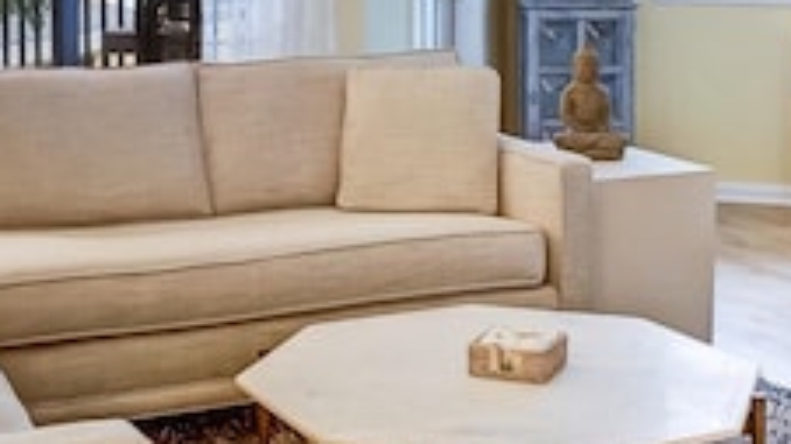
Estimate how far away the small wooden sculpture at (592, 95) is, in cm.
435.2
